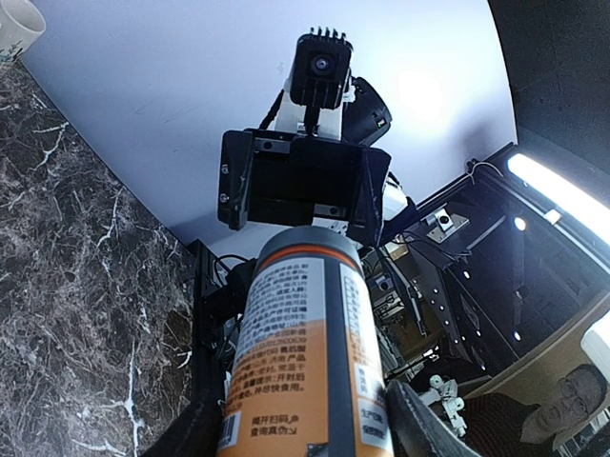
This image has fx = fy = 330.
> What is the true 3D distance from point (105, 23) to point (145, 40) (millimetres)?
~97 mm
> From the camera, how far is point (83, 440) (millimetres)?
~233 mm
> ok so point (92, 425) and point (163, 265), which one is further away from the camera in this shot
point (163, 265)
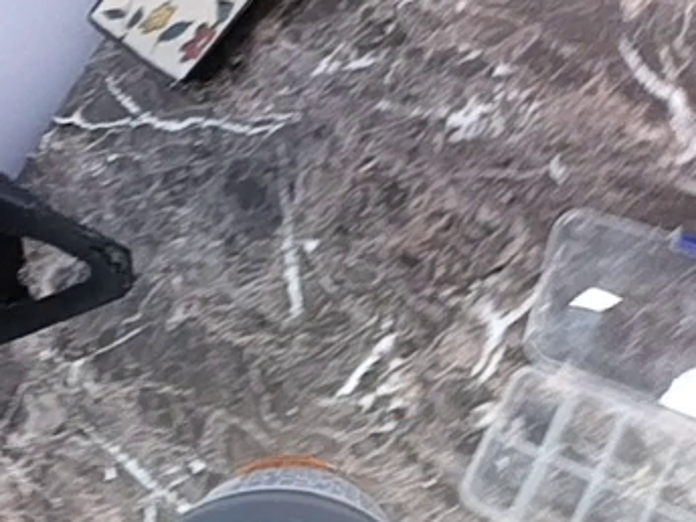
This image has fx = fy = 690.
> What is the true 3D distance from point (605, 478) to point (23, 415) (millimetres)?
~399 mm
> From the camera, how far is point (605, 251) (millimetres)?
~305 mm
> ok so point (597, 359) and point (23, 415), which one is further away from the camera in this shot
point (23, 415)
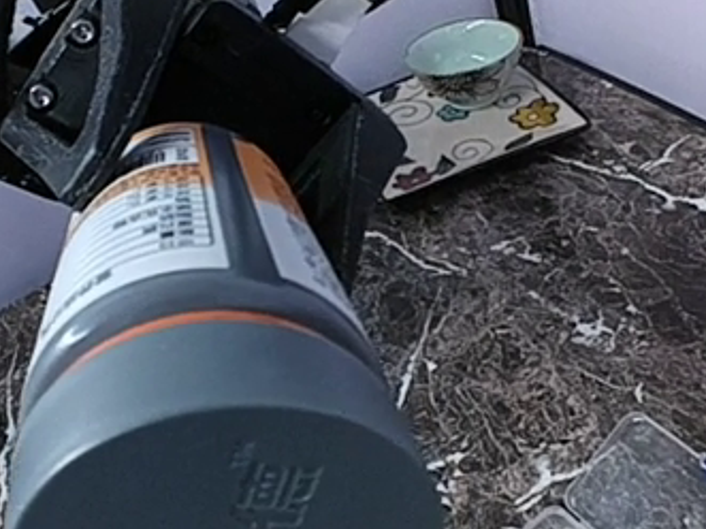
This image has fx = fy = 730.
> What is the true 3D distance from point (602, 60) to point (690, 131) (millimetres)?
~181 mm
> From the camera, how far is point (602, 60) (millimetres)?
~760 mm
> ok so point (670, 468) and point (502, 37), which one is further away from the camera in this shot
point (502, 37)
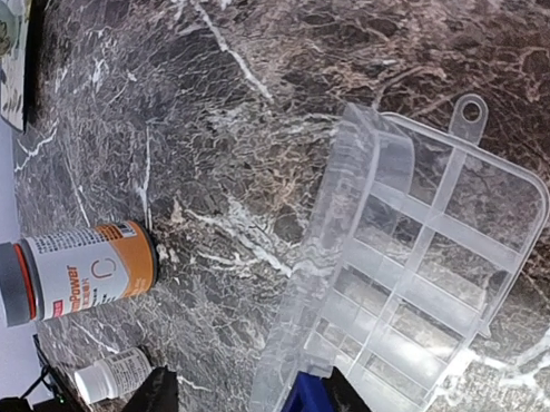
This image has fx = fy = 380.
> What is the true 3D distance from point (297, 146) to point (72, 404) (millimetres)?
~593 mm
> From the camera, how far is point (408, 104) (millimetres)?
~126 mm
> ok so point (362, 38) and point (72, 404), which one is further away from the camera in this shot
point (72, 404)
